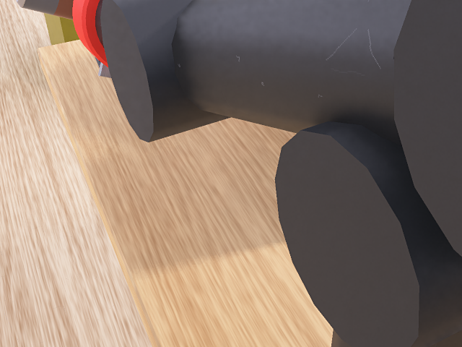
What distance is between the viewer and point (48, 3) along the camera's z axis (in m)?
0.565

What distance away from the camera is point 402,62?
0.144 m

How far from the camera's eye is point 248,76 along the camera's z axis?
238mm

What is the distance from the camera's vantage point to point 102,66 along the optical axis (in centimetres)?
50.0

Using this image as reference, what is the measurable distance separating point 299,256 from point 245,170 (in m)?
0.330

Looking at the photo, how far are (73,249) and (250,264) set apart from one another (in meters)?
1.234

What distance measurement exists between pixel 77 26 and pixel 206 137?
0.601ft

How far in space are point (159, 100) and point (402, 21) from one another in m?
0.164

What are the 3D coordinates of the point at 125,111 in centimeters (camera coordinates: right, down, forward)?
(-6.3, -3.7, 36.5)

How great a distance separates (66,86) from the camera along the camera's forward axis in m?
0.689

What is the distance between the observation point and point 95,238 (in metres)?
1.646

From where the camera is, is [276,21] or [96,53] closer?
[276,21]

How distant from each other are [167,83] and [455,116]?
0.192 meters

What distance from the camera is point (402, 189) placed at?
0.559ft

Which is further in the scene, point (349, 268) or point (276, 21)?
point (276, 21)

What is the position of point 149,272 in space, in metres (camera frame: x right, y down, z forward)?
(-0.062, 0.075, 0.464)

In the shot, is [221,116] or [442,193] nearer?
[442,193]

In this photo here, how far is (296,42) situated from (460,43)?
86 millimetres

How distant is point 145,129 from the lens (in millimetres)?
334

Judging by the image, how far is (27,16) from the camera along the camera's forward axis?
9.203ft

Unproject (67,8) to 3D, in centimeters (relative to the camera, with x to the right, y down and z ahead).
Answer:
(-15.3, -15.5, 57.3)

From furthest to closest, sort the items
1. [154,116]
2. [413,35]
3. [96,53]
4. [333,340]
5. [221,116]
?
[96,53], [221,116], [154,116], [333,340], [413,35]

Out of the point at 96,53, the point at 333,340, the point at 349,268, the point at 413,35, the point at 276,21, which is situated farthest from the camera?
the point at 96,53
